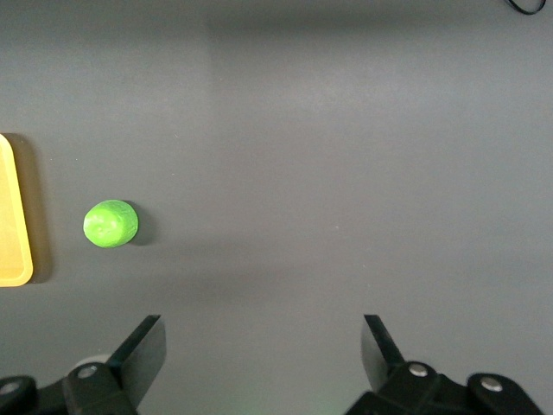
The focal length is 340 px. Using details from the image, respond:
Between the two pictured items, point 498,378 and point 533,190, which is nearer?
point 498,378

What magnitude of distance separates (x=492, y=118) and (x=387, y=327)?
1.319 ft

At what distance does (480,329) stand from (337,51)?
0.557 m

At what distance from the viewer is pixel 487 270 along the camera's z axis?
59.1cm

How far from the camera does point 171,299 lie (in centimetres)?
60.7

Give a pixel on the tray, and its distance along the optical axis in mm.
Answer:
(13, 259), 594 mm

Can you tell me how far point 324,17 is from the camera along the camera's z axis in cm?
51.5

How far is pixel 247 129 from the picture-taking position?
21.55 inches

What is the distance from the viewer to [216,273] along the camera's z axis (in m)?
0.596

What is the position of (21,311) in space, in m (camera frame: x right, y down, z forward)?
(-0.478, 0.191, 0.614)

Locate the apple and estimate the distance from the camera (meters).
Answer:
(110, 223), 0.514 meters

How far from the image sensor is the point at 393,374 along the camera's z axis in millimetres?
107

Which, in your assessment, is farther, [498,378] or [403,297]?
[403,297]

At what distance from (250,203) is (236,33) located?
10.67 inches

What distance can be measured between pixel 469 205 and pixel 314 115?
30.6 centimetres

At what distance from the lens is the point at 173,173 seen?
563 mm

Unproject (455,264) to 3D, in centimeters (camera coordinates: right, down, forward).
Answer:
(31.4, 10.0, 59.0)

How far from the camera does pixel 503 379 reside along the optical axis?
3.87 inches

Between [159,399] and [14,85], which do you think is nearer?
[14,85]
